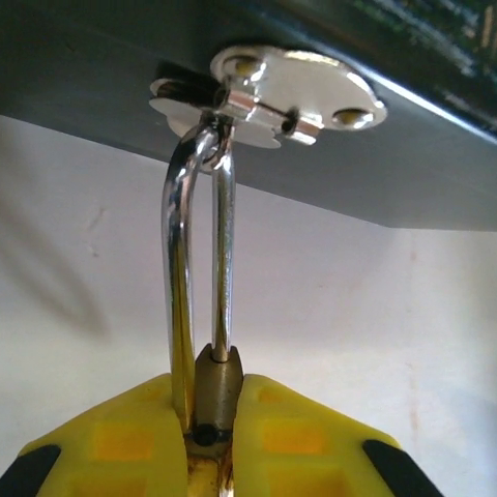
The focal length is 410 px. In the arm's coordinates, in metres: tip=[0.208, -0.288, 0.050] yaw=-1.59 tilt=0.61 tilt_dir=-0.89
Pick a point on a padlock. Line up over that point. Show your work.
Padlock: at (217, 391)
Where the gripper would land: (154, 353)
Offset right in the image: about -0.004 m
Offset up in the image: about 0.008 m (measured in the arm's xy plane; from this camera angle, the point appears below the landing spot)
Image right, in the arm's axes = (cos(yaw), sin(yaw)) = (cos(-1.59), sin(-1.59)) = (-0.019, -1.000)
Image up, in the arm's axes = (-sin(yaw), cos(yaw)) = (1.000, -0.019)
Move = offset right * image right + offset up * image up = -0.004 * (-0.019, -1.000) + 0.008 * (1.000, -0.019) = (0.008, 0.004) m
New position = tip + move = (0.208, -0.288) + (0.008, 0.004) = (0.216, -0.284) m
Length of the move = sqrt(0.008^2 + 0.004^2) = 0.009 m
Lined up to begin with (within 0.02 m)? 0.009 < 0.02, so yes
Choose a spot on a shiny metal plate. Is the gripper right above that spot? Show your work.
Shiny metal plate: at (308, 88)
Where the gripper would land: (154, 353)
Offset right in the image: about -0.007 m (measured in the arm's xy plane; from this camera angle, the point appears right of the landing spot)
Offset up in the image: about 0.058 m
Image right, in the arm's axes = (cos(yaw), sin(yaw)) = (cos(-1.59), sin(-1.59)) = (-0.019, -1.000)
Image up, in the arm's axes = (-sin(yaw), cos(yaw)) = (1.000, -0.019)
Move = offset right * image right + offset up * image up = -0.007 * (-0.019, -1.000) + 0.058 * (1.000, -0.019) = (0.058, 0.006) m
New position = tip + move = (0.208, -0.288) + (0.058, 0.006) = (0.266, -0.282) m
Length of the move = sqrt(0.058^2 + 0.006^2) = 0.058 m
Lined up (within 0.02 m)? 0.058 >= 0.02, so no
